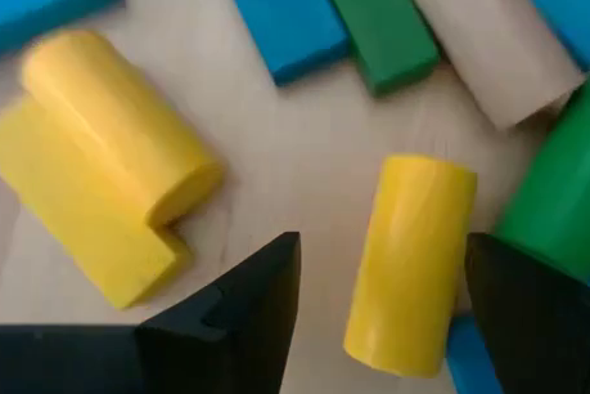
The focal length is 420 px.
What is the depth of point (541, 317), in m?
0.071
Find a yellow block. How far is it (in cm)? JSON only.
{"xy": [411, 273], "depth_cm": 11.5}
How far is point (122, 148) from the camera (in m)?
0.119
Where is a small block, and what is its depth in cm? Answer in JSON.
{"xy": [295, 23], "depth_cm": 13.8}
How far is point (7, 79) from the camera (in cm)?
15.0
